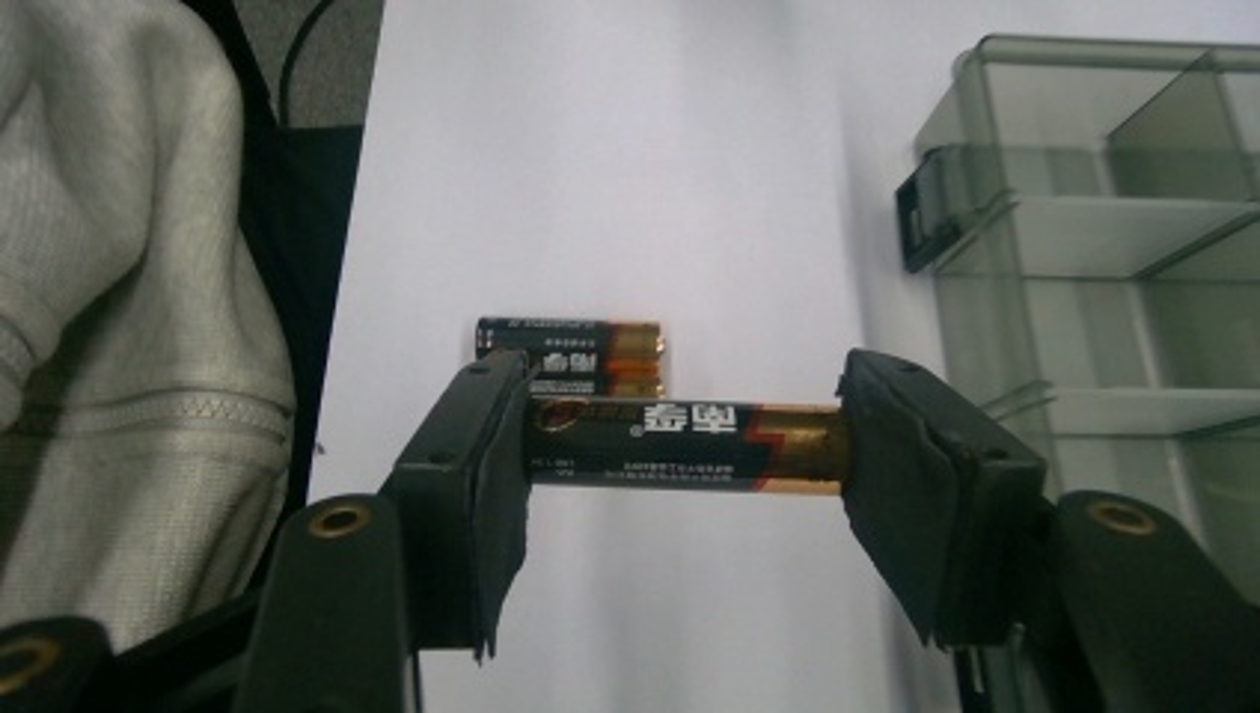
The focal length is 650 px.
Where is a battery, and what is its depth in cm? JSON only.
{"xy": [601, 441], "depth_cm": 8.4}
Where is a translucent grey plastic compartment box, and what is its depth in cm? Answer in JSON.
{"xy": [1077, 200], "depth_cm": 15.5}
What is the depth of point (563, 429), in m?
0.085
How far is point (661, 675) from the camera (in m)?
0.158
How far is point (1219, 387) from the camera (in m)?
0.166
